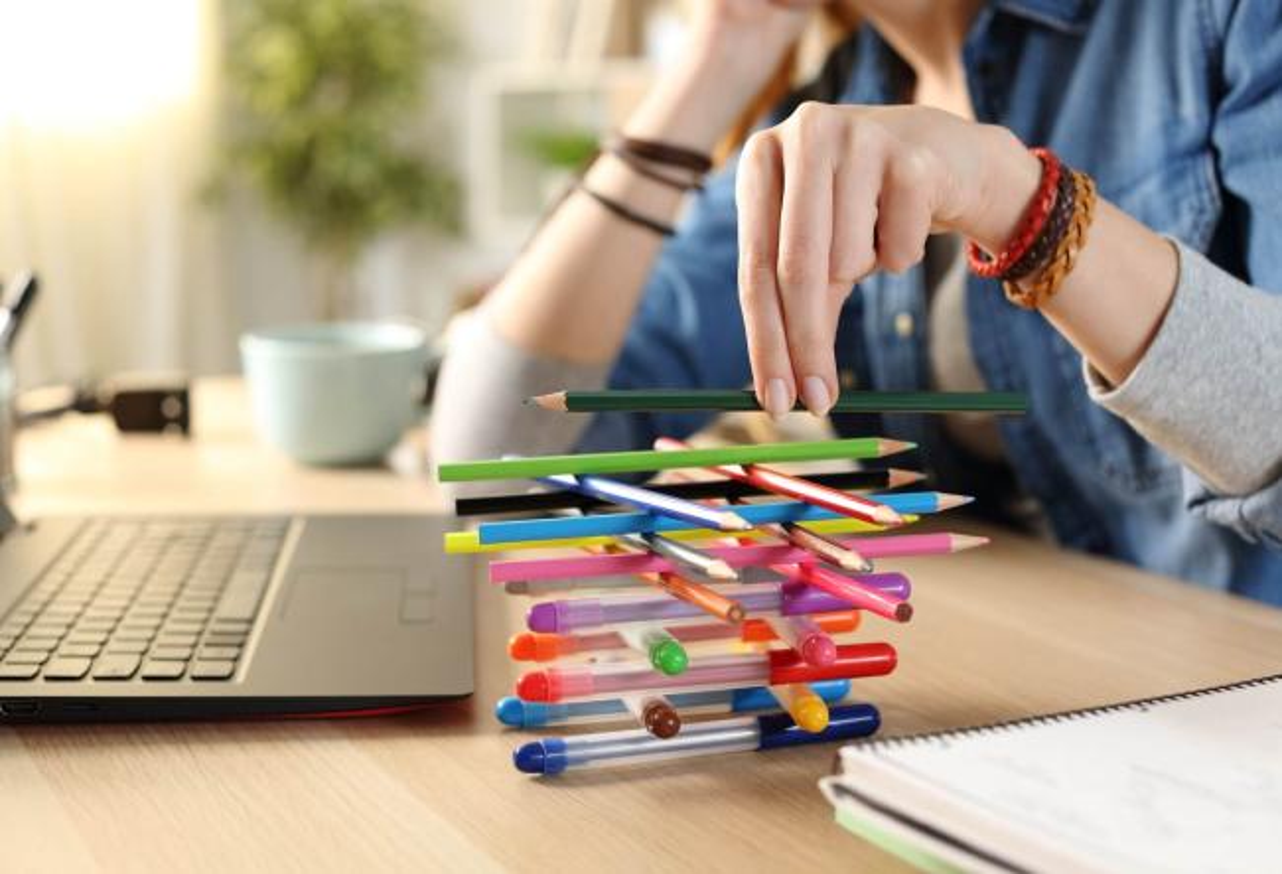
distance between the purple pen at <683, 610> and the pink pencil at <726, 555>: 1.1 in
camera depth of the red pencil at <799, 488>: 28.9 in
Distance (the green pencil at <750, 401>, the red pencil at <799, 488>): 1.5 in
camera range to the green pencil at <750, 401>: 29.4 in
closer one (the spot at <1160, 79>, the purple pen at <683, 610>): the purple pen at <683, 610>
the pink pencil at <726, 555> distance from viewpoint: 28.2 in
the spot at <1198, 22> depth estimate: 40.7 in
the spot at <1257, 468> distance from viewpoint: 35.1 in
